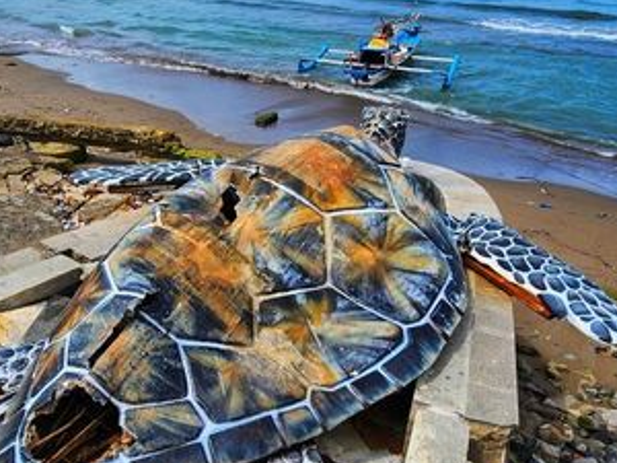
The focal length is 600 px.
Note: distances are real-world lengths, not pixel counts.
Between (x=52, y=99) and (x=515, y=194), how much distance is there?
10580mm

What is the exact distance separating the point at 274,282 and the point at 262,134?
10.1 metres

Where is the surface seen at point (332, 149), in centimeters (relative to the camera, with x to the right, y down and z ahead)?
(16, -57, 418)

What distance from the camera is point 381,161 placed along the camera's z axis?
4.47 metres

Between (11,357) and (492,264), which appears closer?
(11,357)

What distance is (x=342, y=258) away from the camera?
3.55 metres

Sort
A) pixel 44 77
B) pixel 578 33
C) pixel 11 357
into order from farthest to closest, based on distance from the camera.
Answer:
pixel 578 33 > pixel 44 77 > pixel 11 357

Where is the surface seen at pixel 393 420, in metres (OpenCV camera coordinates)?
(0.49, 1.10, 3.51)

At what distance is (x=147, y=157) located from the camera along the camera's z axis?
9631 mm

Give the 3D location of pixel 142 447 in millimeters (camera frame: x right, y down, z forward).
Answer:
(-697, 906, 2521)

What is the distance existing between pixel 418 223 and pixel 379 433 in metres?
1.45

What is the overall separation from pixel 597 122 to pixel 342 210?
13.8m

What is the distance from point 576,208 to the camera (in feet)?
32.6

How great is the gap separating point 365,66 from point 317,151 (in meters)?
14.9

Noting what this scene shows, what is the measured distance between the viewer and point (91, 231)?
5.04m

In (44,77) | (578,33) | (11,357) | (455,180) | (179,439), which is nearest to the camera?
(179,439)

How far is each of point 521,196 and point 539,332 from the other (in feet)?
14.9

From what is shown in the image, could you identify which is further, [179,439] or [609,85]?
[609,85]

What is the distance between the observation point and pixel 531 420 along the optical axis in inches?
191

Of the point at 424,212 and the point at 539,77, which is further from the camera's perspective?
the point at 539,77

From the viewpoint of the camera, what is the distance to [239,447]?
8.75ft

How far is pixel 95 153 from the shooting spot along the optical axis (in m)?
9.79

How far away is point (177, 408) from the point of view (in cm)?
264
